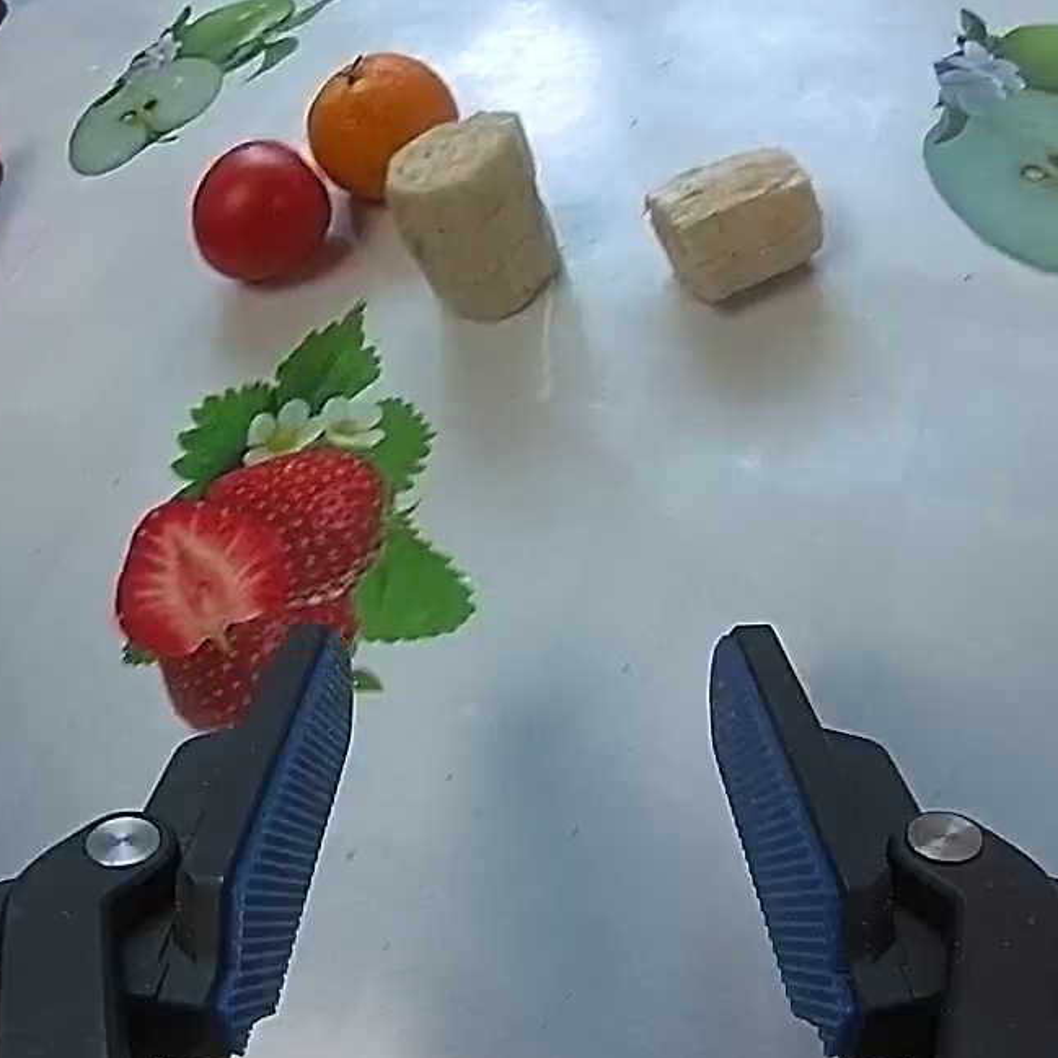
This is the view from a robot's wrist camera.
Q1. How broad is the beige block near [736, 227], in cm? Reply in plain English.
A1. The beige block near [736, 227] is roughly 3cm across.

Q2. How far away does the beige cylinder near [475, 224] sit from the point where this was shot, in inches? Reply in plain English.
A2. From where the picture was taken, the beige cylinder near [475, 224] is about 7in away.

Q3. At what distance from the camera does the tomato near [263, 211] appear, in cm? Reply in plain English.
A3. From the viewpoint of this photo, the tomato near [263, 211] is 21cm away.

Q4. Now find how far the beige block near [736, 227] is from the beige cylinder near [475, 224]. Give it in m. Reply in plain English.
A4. A string stretched from the beige cylinder near [475, 224] to the beige block near [736, 227] would measure 0.05m.

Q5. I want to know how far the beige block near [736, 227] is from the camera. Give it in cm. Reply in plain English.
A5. In this image, the depth of the beige block near [736, 227] is roughly 18cm.

